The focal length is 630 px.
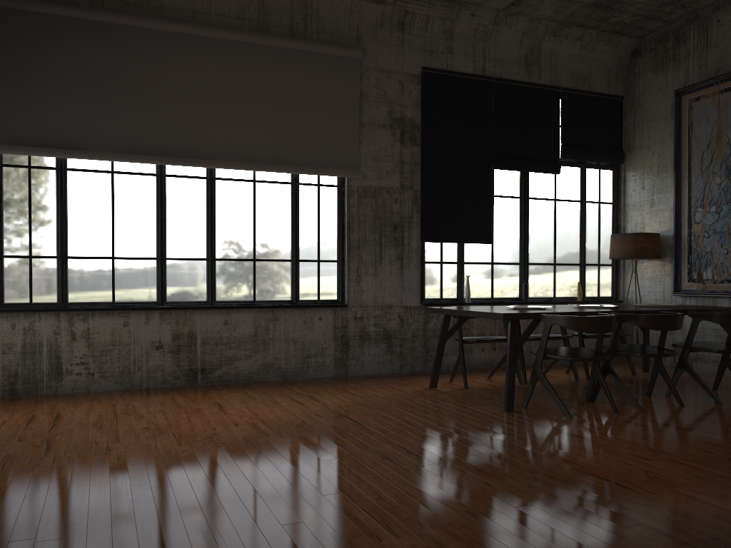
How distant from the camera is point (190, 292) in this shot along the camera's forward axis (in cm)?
802

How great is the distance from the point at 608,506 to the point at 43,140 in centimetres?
687

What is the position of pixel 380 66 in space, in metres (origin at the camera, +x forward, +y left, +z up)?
(8.85, -0.21, 3.20)

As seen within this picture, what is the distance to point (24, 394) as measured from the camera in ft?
23.7

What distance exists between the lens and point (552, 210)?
400 inches

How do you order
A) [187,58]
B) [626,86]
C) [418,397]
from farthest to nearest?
[626,86] > [187,58] > [418,397]

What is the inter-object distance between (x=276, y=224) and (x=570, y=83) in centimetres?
535

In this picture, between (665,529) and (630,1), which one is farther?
(630,1)

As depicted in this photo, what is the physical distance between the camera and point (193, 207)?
315 inches

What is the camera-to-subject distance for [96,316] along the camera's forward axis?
751 cm

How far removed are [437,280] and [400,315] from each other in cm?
83

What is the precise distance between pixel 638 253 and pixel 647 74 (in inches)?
119

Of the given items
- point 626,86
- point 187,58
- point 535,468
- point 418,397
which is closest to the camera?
point 535,468

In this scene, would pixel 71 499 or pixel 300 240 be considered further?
pixel 300 240

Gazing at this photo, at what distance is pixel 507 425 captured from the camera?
5790 millimetres

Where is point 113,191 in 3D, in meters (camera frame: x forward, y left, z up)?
(7.63, 3.04, 1.24)

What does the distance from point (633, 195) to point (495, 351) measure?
141 inches

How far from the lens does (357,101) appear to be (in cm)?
868

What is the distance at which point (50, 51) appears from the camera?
7.21 m

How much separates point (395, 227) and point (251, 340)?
257 cm

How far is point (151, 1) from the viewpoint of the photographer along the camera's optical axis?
7.67 m

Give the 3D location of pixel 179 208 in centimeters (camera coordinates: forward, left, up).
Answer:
(795, 234, 108)

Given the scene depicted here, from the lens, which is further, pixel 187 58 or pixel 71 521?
pixel 187 58
